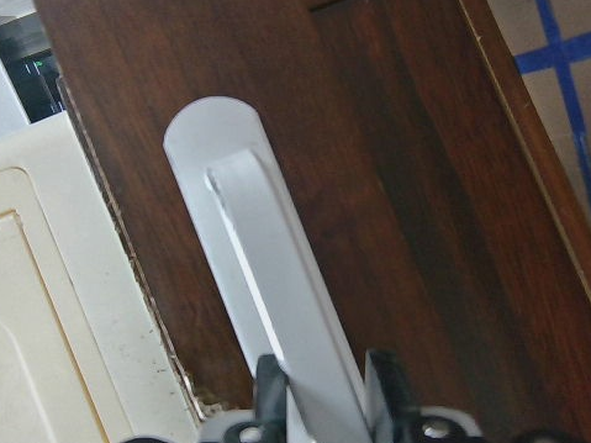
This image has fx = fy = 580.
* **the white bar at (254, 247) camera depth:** 0.146 m
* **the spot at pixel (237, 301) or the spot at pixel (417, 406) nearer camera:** the spot at pixel (417, 406)
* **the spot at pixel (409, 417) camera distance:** 0.115 m
